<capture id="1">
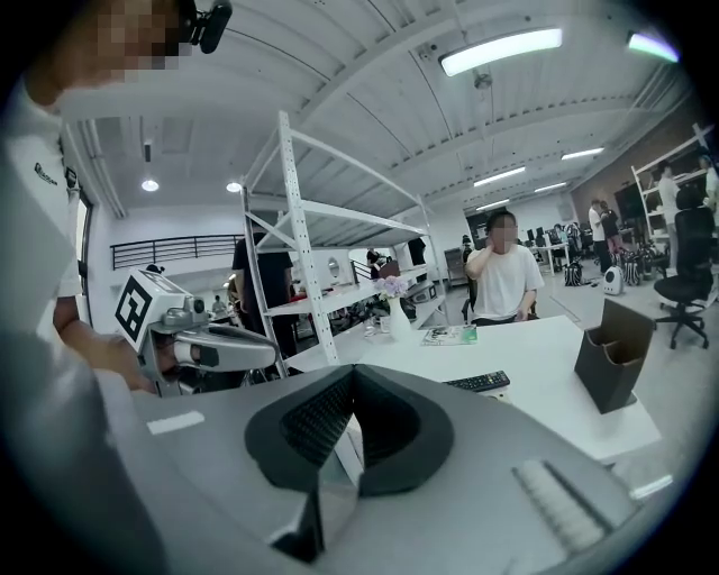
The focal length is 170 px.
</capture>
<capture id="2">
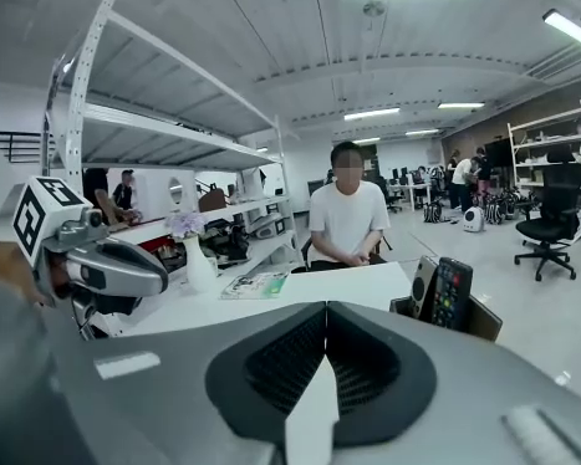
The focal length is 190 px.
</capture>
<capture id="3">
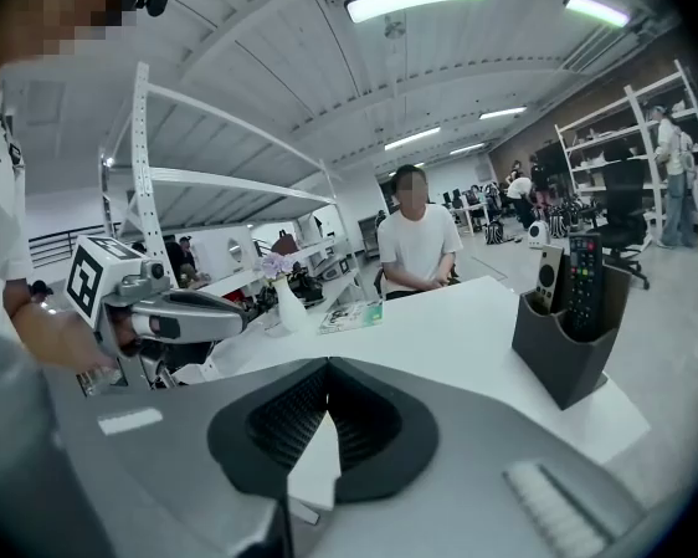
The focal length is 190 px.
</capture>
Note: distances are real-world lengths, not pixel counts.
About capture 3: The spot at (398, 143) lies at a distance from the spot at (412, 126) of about 77 cm.
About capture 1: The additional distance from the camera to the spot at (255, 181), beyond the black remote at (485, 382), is 61 cm.
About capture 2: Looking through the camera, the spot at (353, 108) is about 377 cm away.
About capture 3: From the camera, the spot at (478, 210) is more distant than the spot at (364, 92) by 235 cm.
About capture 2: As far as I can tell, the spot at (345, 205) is 113 cm from the camera.
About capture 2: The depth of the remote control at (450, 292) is 15 cm.
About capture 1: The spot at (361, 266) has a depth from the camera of 607 cm.
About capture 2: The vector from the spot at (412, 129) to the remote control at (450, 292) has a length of 580 cm.
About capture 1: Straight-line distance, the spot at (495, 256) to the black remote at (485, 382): 102 cm.
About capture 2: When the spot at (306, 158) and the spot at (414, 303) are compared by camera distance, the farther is the spot at (306, 158).
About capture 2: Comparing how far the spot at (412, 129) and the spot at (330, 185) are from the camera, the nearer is the spot at (330, 185).
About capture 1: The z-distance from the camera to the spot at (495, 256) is 98 cm.
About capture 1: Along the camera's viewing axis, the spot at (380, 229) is 141 cm out.
